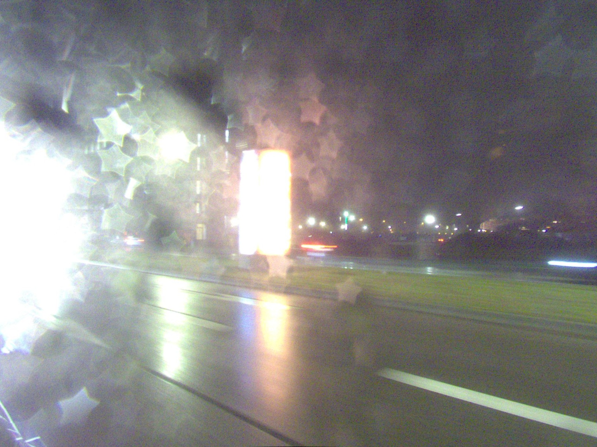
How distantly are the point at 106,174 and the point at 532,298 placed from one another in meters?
76.2

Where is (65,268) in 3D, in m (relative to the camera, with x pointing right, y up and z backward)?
(-9.52, -1.80, -15.20)

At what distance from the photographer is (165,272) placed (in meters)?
12.6

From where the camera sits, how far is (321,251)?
18813 millimetres

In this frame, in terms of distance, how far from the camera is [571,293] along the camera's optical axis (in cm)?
773

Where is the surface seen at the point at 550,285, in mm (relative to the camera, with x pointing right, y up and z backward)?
(6015, -1436, -8902)

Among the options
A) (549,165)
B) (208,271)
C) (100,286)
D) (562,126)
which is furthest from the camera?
(549,165)

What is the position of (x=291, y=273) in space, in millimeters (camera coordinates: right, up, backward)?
(-209, -1573, -11934)

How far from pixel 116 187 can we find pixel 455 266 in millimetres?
63398

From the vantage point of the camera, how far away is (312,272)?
12242 millimetres

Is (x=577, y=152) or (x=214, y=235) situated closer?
(x=577, y=152)

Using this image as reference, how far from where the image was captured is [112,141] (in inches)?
2727

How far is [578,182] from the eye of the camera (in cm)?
2022

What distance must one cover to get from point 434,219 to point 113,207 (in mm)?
62058

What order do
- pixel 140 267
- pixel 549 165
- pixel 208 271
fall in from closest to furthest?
pixel 208 271
pixel 140 267
pixel 549 165

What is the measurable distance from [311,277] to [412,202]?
15.1 m

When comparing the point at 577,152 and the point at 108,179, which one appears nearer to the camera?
the point at 577,152

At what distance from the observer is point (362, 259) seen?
24115 mm

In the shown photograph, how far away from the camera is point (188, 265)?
47.0 ft

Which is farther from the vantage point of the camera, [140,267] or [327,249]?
[327,249]

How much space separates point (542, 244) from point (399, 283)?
179 ft

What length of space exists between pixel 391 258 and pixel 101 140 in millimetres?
66996

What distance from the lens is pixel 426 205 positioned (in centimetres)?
2248
